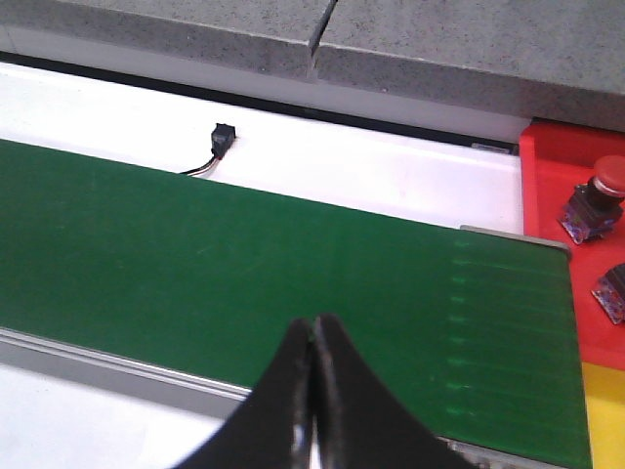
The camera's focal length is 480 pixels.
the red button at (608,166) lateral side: right
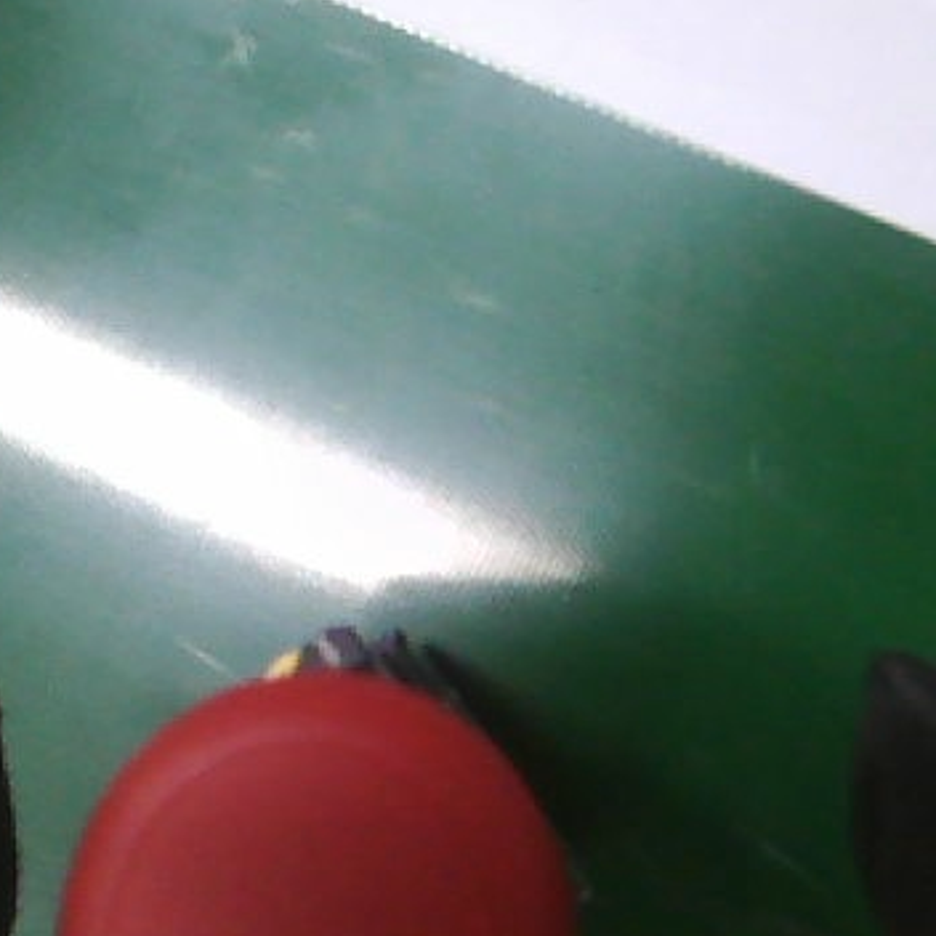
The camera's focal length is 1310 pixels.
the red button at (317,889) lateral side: left
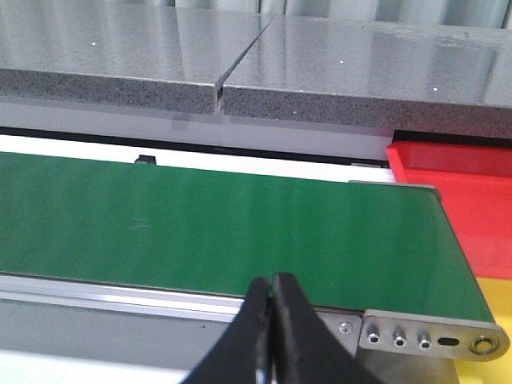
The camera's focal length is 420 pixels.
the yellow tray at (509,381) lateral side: right
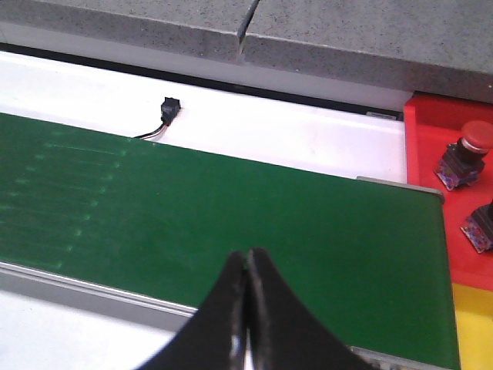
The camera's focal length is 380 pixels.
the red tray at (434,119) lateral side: right
